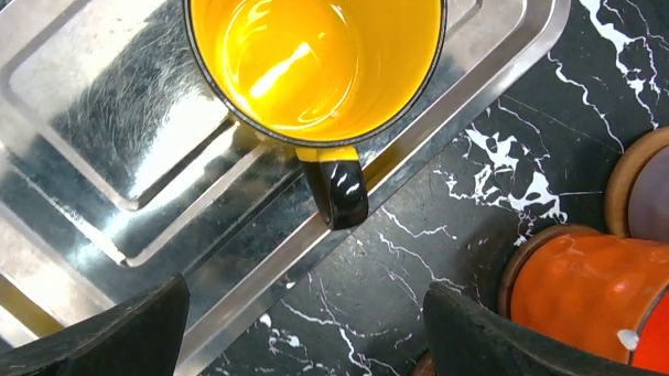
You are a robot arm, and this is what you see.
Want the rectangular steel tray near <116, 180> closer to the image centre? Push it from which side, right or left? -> Left
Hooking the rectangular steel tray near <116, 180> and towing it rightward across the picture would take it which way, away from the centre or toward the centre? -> Toward the centre
